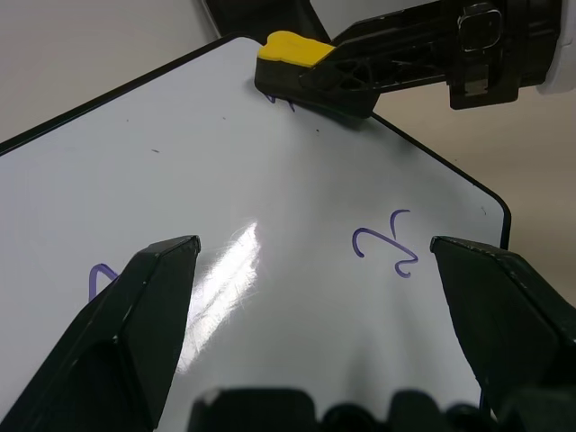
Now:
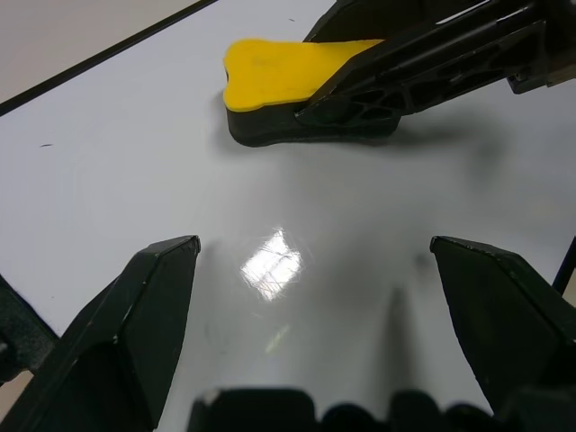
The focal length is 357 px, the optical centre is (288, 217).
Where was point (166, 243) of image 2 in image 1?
on the gripper
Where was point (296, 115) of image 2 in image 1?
moved
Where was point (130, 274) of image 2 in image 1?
on the gripper
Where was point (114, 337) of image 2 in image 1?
on the gripper
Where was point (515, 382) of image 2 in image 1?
on the gripper
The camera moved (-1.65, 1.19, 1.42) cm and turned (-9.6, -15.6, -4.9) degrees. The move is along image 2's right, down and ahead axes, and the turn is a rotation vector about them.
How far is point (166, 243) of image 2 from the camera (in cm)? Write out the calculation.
Match in image 1: it moves with the camera, so can't triangulate
Depth by eye ≈ 9.0 cm
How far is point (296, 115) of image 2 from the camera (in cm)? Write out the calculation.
Match in image 1: it moved, so can't triangulate
Depth by eye ≈ 12.8 cm
